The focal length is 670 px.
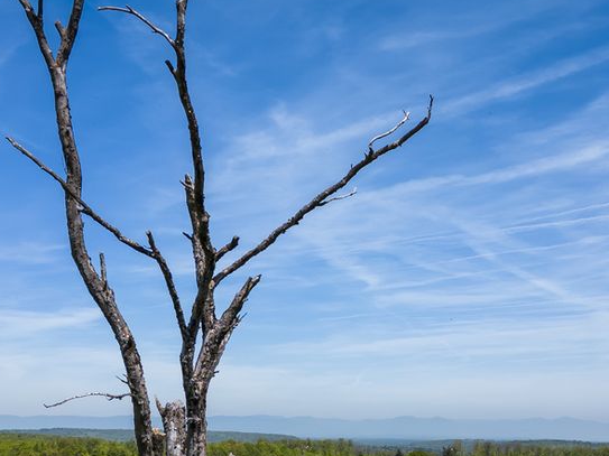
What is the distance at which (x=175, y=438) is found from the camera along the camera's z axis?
3925mm

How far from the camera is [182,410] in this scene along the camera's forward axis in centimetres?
406

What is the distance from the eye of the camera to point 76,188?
3.91 meters

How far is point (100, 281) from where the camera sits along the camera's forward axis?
3.99 metres

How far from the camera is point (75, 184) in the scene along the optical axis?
13.0 feet

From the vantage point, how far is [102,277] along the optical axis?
402cm

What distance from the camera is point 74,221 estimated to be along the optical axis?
4046mm

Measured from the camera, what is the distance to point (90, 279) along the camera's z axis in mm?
4004
